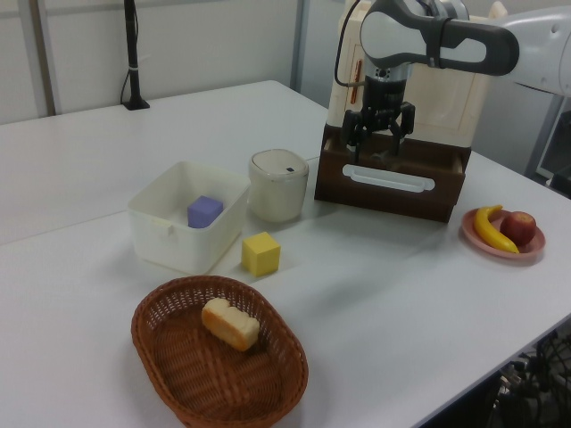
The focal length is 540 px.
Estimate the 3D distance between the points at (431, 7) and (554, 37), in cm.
21.0
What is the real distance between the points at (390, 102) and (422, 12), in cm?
20.5
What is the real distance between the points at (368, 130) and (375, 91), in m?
0.076
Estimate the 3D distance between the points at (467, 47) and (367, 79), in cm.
29.1
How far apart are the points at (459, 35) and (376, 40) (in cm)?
12.9
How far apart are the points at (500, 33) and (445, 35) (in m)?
0.074
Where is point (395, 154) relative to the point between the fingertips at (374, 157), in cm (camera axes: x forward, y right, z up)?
0.6, 4.3, 0.6
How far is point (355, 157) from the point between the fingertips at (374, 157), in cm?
5.1
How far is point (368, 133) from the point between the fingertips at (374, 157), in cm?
7.4
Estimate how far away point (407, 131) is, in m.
1.058
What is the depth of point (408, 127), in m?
1.051
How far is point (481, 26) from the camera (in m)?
0.691
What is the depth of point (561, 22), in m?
0.645
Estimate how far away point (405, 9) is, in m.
0.774
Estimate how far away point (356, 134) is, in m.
1.032
